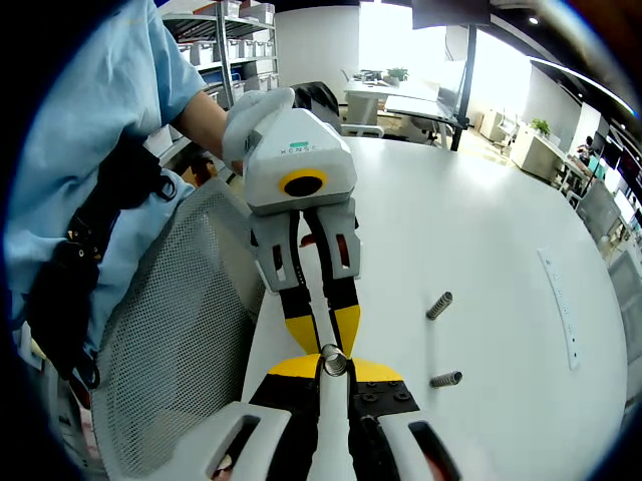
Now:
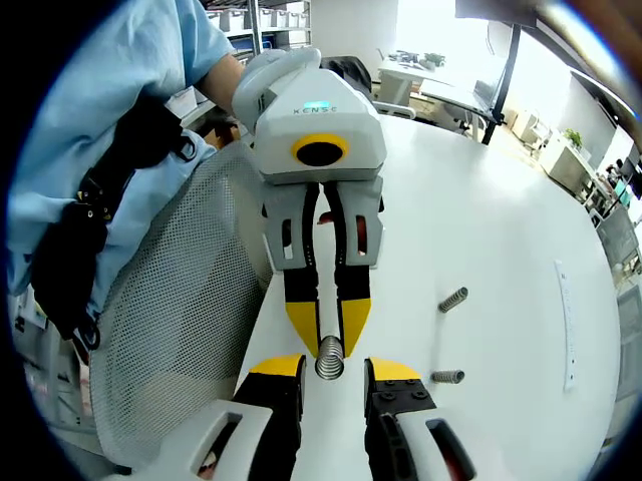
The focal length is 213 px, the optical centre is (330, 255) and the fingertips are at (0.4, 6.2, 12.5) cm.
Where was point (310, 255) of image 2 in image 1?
[300, 274]
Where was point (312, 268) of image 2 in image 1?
[303, 285]
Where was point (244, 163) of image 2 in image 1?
[222, 199]
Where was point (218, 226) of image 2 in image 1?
[203, 261]
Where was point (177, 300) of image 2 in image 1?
[171, 335]
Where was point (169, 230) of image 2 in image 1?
[157, 269]
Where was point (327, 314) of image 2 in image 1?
[322, 325]
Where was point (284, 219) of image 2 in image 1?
[274, 245]
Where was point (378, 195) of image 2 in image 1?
[352, 215]
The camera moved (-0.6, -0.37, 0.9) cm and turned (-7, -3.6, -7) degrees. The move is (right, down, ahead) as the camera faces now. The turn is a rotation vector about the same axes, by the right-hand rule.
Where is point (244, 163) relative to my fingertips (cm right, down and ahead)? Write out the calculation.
In image 1: (222, 199)
Lens distortion: too large to triangulate
Depth ≈ 25.2 cm
Right of the camera ≈ -11.7 cm
Down from the camera ≈ -12.5 cm
Offset = (right, down, depth) − fingertips = (-11.7, -12.5, 25.2) − (0.4, 6.2, 12.5) = (-12.1, -18.7, 12.7) cm
Would closing now pinch that exact spot? no
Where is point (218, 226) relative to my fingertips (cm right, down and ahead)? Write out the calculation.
In image 1: (203, 261)
Lens distortion: too large to triangulate
Depth ≈ 25.4 cm
Right of the camera ≈ -15.0 cm
Down from the camera ≈ -3.8 cm
Offset = (right, down, depth) − fingertips = (-15.0, -3.8, 25.4) − (0.4, 6.2, 12.5) = (-15.4, -10.0, 12.9) cm
Would closing now pinch that exact spot? no
